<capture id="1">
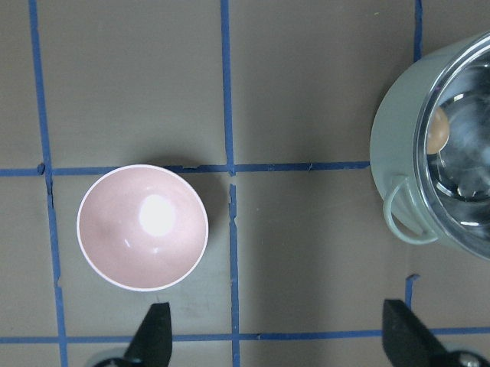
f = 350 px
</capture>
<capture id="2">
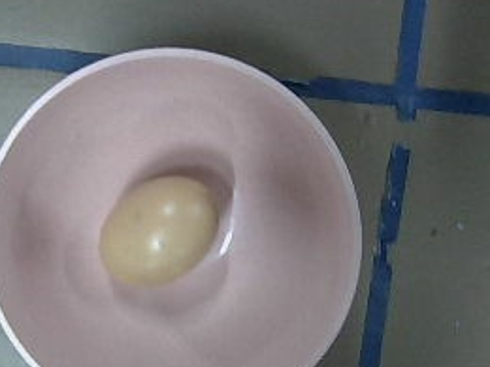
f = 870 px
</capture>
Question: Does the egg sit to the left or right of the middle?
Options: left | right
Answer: left

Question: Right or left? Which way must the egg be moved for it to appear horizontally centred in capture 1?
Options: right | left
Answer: left

